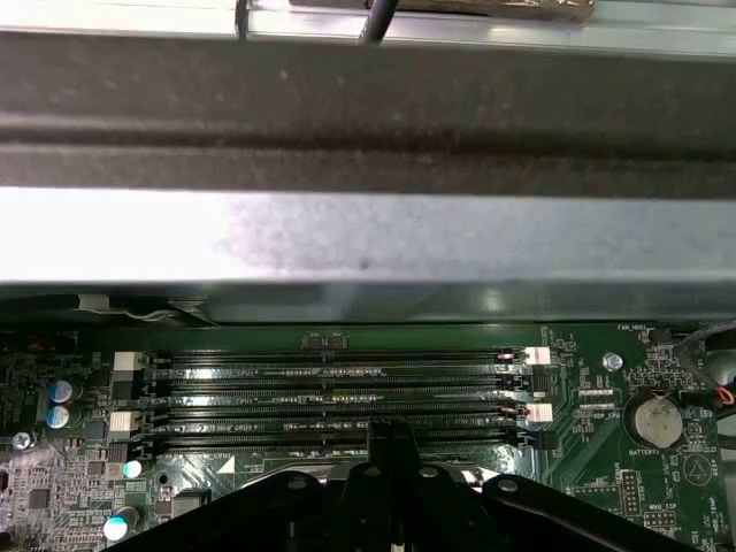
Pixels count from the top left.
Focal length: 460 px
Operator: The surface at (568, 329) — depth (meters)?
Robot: 0.191 m.
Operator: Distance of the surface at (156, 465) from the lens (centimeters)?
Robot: 17.0 cm.
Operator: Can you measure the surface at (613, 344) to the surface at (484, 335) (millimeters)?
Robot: 57 mm.
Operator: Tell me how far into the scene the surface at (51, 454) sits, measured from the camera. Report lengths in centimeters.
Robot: 16.7 cm.
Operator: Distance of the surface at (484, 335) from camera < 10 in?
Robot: Yep.
